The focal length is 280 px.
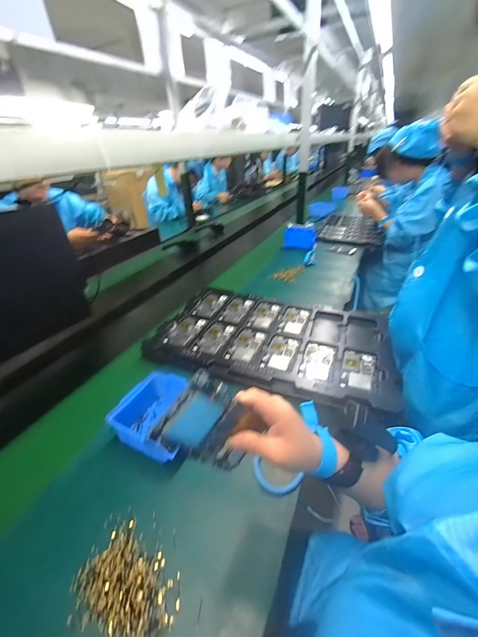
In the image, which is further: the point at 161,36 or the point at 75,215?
the point at 75,215

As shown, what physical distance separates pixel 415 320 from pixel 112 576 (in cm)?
60.1

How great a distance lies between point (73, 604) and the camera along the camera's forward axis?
12.31 inches

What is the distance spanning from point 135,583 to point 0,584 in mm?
154

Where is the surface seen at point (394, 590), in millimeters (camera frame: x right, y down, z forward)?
(117, 204, 208)

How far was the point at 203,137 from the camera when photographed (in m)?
0.786

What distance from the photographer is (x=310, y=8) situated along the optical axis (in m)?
1.010

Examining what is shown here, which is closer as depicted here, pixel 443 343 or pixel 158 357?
pixel 443 343

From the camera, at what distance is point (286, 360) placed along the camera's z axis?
0.609m

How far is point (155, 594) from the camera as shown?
1.048 feet

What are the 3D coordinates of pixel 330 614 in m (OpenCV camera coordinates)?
(0.081, 0.261, 0.245)

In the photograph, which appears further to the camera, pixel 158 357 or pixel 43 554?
pixel 158 357

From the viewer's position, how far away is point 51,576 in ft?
1.078

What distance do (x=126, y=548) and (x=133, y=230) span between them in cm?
132.7

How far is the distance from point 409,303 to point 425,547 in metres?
0.459

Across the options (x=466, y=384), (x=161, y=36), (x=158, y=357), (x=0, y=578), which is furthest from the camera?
(x=161, y=36)

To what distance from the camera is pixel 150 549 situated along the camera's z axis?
0.354 meters

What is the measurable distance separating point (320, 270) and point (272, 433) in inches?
36.40

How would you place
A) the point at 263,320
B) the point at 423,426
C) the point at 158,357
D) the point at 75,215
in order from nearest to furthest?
the point at 423,426
the point at 158,357
the point at 263,320
the point at 75,215

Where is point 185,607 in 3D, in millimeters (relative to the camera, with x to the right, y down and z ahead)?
(-60, 326, 313)

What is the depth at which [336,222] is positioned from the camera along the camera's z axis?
1662mm

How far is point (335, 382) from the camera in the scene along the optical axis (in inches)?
21.86

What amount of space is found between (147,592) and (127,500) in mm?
113
